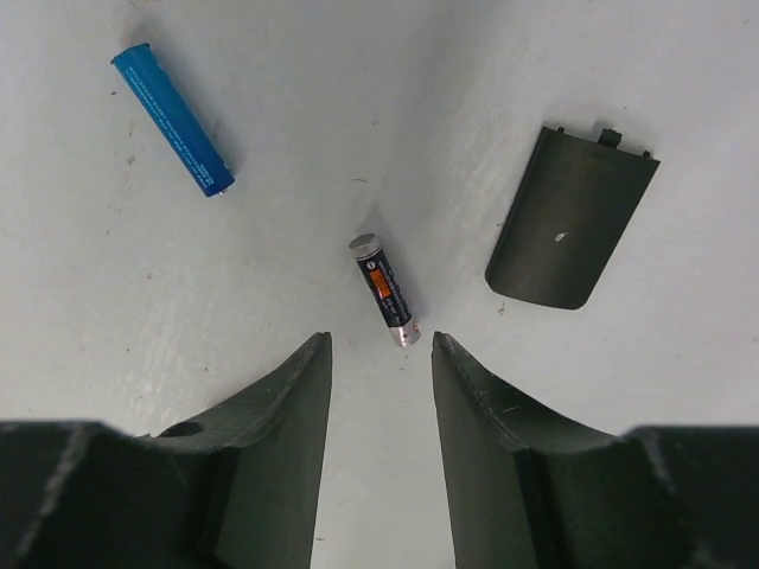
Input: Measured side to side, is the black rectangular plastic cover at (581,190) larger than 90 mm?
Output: no
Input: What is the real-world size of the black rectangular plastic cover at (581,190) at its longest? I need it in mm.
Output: 60 mm
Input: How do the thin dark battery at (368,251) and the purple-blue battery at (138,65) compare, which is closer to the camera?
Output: the purple-blue battery
